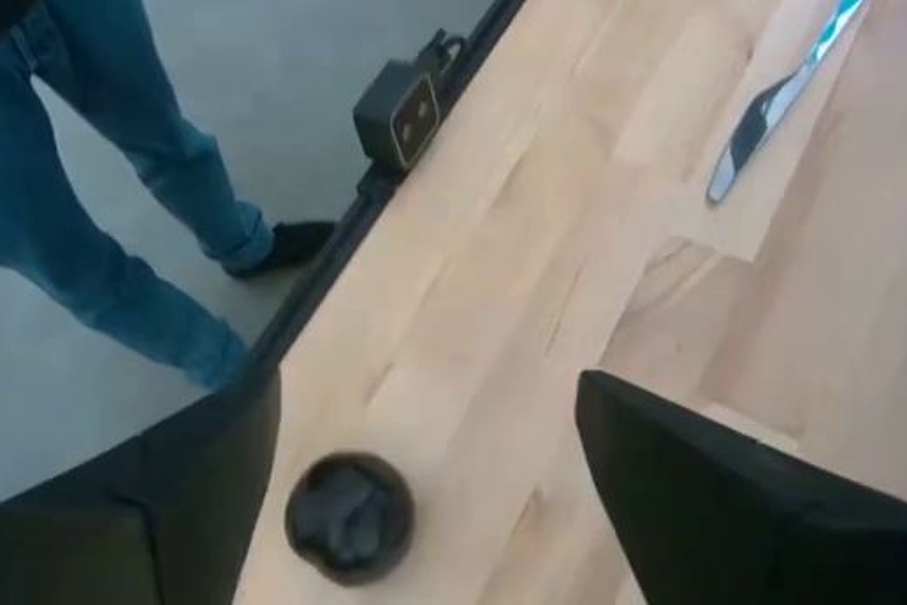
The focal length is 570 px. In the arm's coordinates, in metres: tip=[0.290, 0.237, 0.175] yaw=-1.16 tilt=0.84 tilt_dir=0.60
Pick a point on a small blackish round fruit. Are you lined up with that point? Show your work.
Small blackish round fruit: pixel (347, 507)
Spot straight below the gripper: (487, 499)
Gap right in the image ≈ -0.057 m
Gap up in the image ≈ -0.007 m
Image right, in the arm's axes = (cos(yaw), sin(yaw)) = (cos(-1.16), sin(-1.16)) = (0.399, -0.917)
Image up, in the arm's axes = (-sin(yaw), cos(yaw)) = (0.917, 0.399)
Move = gap right * image right + gap up * image up = -0.057 * (0.399, -0.917) + (-0.007) * (0.917, 0.399) = (-0.029, 0.049) m
Goal = tip + move = (0.290, 0.237) + (-0.029, 0.049) = (0.261, 0.286) m
Distance to move = sqrt((-0.029)^2 + 0.049^2) = 0.057 m
Lined up (within 0.02 m)? 0.057 >= 0.02, so no
